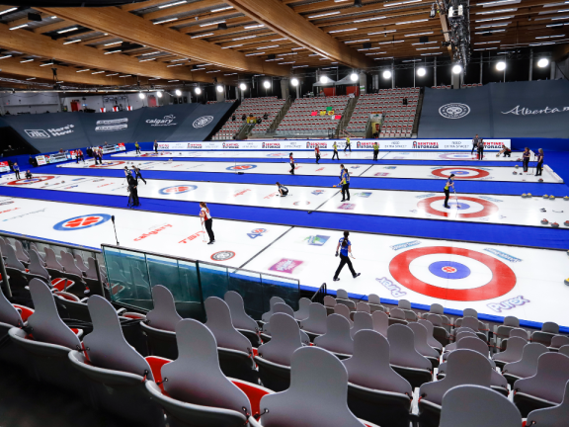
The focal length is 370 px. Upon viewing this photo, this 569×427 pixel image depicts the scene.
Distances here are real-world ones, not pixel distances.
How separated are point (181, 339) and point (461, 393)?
184cm

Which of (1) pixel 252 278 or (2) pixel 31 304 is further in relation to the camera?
(1) pixel 252 278

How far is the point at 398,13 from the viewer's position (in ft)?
66.9

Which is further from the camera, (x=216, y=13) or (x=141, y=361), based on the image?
(x=216, y=13)

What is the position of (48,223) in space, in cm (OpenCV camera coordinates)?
(-1047, 47, 1687)

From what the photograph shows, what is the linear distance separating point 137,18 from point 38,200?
11.7 metres

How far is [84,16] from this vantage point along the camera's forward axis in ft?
46.4

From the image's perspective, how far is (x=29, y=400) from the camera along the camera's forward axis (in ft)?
10.6

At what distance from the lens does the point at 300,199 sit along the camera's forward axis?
731 inches

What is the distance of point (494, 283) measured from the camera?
9405mm

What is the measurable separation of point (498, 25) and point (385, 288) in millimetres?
24116

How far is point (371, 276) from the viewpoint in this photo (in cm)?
1030

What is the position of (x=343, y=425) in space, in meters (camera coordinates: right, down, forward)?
(0.36, 1.29, 2.22)

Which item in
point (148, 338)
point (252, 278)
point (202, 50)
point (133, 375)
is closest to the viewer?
point (133, 375)

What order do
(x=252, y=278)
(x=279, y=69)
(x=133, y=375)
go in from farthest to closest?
(x=279, y=69) > (x=252, y=278) > (x=133, y=375)

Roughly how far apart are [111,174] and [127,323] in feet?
92.2

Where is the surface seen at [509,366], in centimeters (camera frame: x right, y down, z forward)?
(302, 205, 481)

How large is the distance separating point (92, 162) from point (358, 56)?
27.7 metres

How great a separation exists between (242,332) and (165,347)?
1.05 meters

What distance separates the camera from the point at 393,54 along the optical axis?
37.2 m

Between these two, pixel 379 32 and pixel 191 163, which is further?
pixel 191 163

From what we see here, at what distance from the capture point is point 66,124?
4497 cm

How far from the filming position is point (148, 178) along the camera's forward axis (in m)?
26.8
